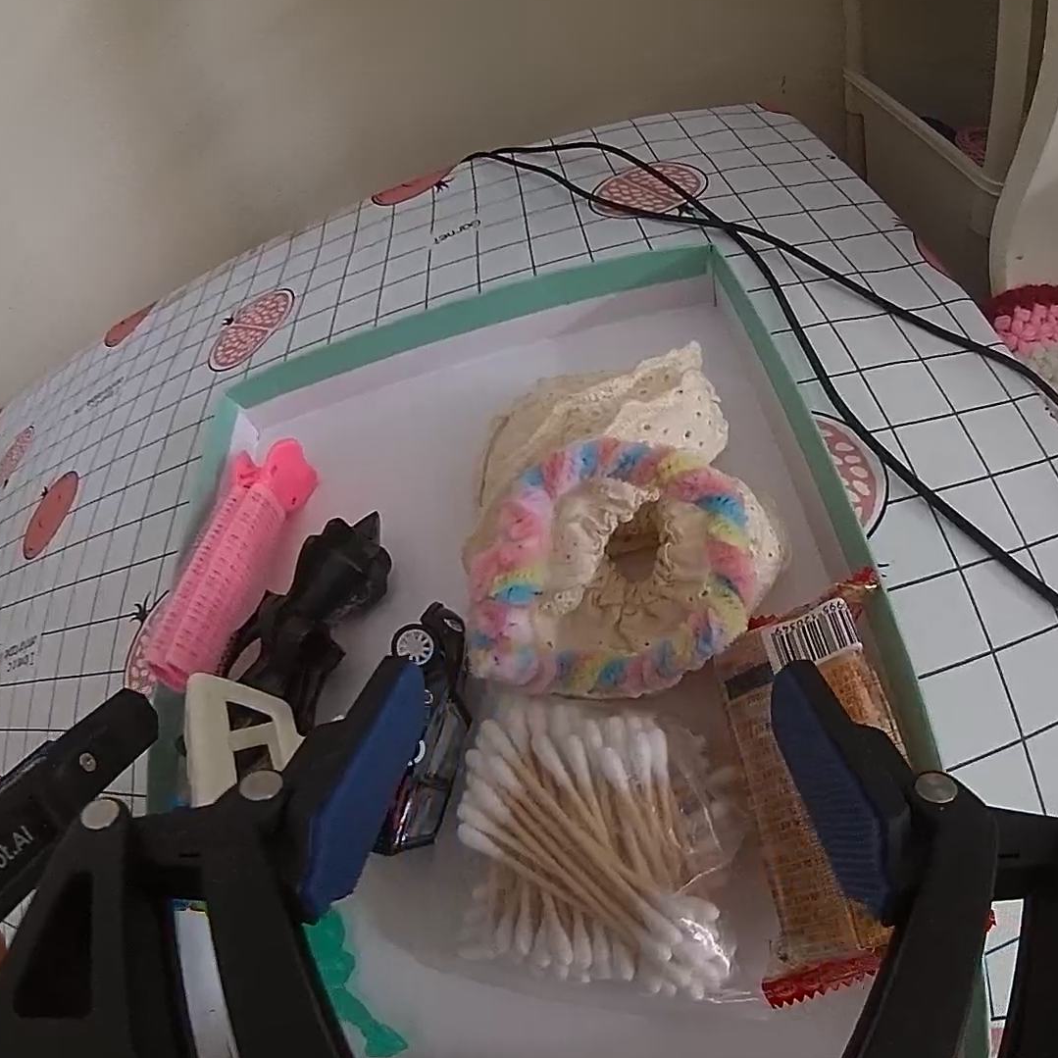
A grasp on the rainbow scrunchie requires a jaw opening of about 5.9 cm.
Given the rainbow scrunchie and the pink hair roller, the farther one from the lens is the pink hair roller.
